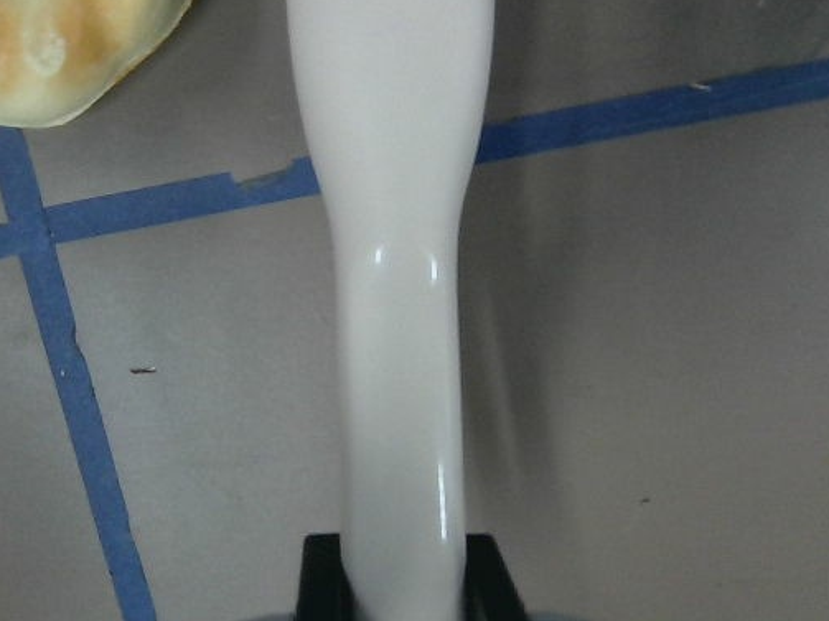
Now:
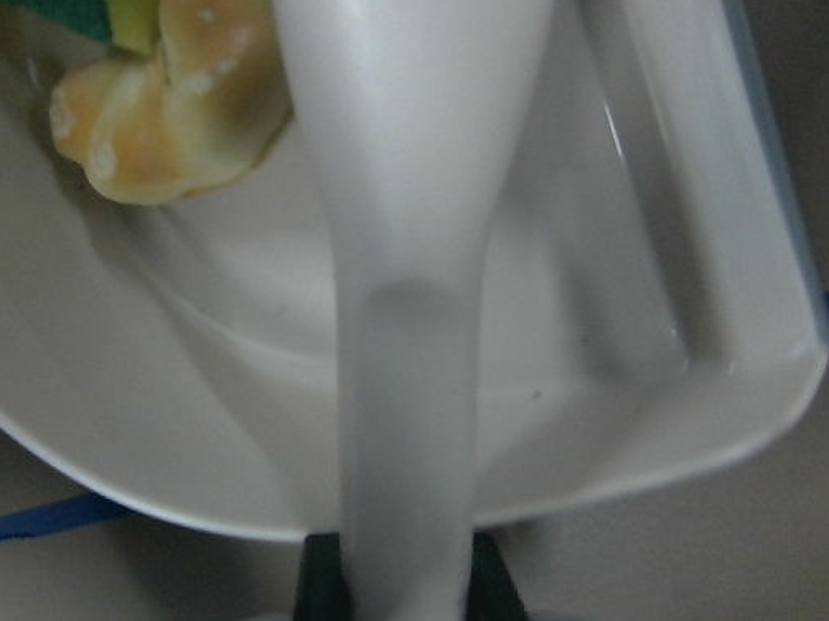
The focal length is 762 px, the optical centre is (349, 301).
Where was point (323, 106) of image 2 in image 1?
moved
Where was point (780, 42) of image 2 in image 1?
out of view
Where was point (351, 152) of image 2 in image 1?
moved
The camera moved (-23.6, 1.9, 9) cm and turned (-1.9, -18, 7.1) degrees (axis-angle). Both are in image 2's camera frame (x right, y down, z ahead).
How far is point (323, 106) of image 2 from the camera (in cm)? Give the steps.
In image 1: it moved, so can't triangulate
Depth by eye ≈ 11.4 cm
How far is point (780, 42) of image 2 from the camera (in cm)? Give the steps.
In image 1: out of view, so can't triangulate
Depth by eye ≈ 15.4 cm
